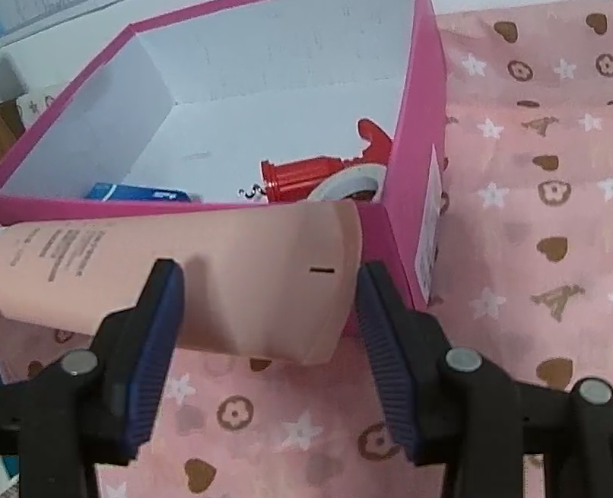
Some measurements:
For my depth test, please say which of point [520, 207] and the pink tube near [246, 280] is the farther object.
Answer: point [520, 207]
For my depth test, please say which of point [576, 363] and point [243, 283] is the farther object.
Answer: point [576, 363]
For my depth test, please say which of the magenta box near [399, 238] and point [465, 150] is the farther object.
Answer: point [465, 150]
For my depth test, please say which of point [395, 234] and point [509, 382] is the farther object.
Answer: point [395, 234]
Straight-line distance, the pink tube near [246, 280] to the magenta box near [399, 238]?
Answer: about 74 millimeters
